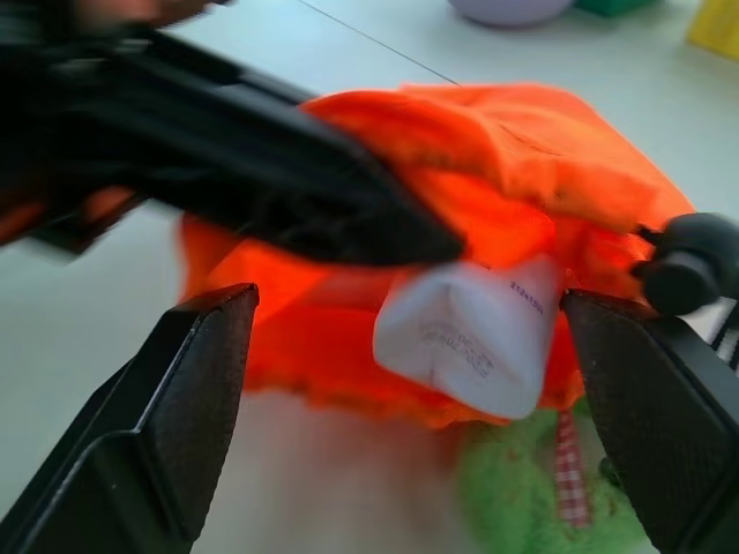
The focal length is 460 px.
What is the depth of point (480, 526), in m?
0.133
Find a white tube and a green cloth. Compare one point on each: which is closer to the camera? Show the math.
White tube: pixel (468, 335), depth ≈ 9.8 cm
Green cloth: pixel (531, 491), depth ≈ 13.8 cm
Compare the depths: 9.8 < 13.8
Answer: white tube
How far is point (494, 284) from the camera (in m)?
0.097
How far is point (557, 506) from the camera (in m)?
0.135
